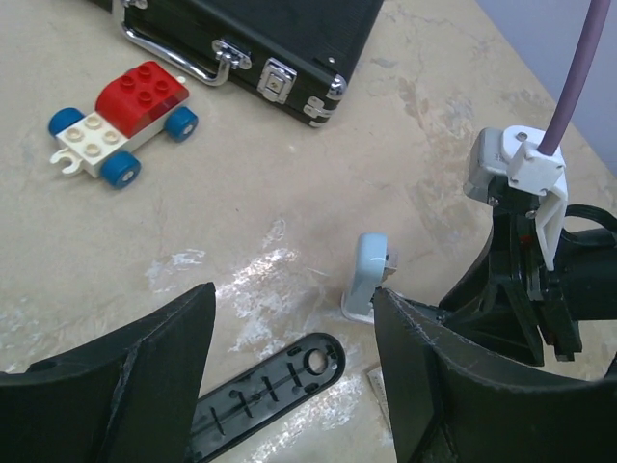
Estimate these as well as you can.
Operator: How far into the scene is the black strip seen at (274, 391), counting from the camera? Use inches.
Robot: 10.7 in
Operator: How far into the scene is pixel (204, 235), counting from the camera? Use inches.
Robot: 11.6 in
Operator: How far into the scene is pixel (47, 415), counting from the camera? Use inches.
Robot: 2.1 in
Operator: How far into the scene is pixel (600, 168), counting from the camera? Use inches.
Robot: 22.7 in
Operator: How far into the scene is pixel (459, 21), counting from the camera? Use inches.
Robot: 22.3 in
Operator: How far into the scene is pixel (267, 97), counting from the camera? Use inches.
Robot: 13.5 in
